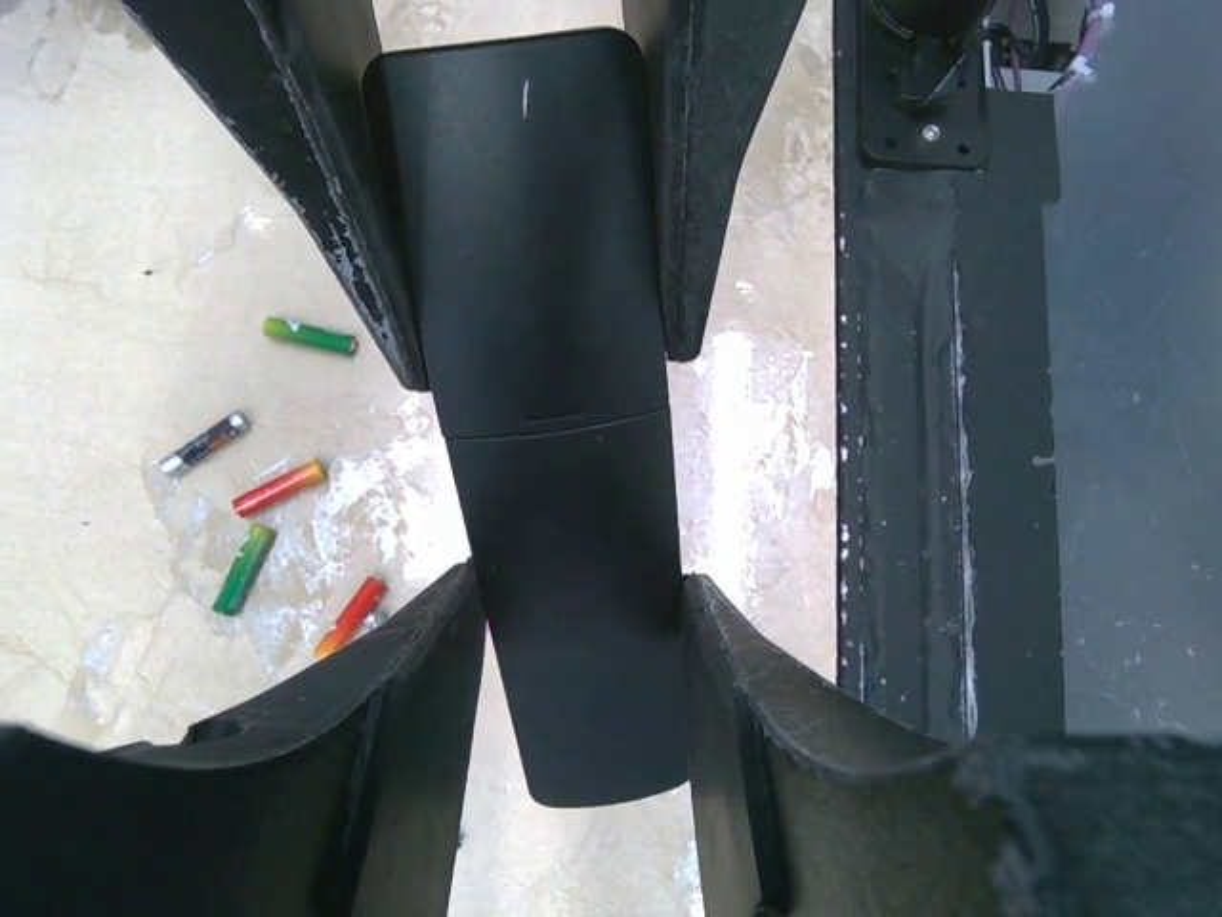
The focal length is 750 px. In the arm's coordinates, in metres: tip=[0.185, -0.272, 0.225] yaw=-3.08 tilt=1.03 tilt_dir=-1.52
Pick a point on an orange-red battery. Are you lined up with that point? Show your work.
Orange-red battery: pixel (312, 472)
Going straight down, the gripper lands at: (581, 587)
Error right in the picture ≈ -0.131 m
Error up in the picture ≈ 0.057 m
Picture right, in the arm's axes = (cos(yaw), sin(yaw)) = (cos(-3.08), sin(-3.08)) = (-0.998, -0.062)
Picture up, in the arm's axes = (-sin(yaw), cos(yaw)) = (0.062, -0.998)
Move = error right × picture right + error up × picture up = -0.131 × (-0.998, -0.062) + 0.057 × (0.062, -0.998) = (0.134, -0.049) m
Target = tip + move = (0.185, -0.272) + (0.134, -0.049) = (0.319, -0.321) m
Distance to move = √(0.134² + (-0.049)²) = 0.143 m
Lined up (within 0.02 m)? 0.143 ≥ 0.02, so no
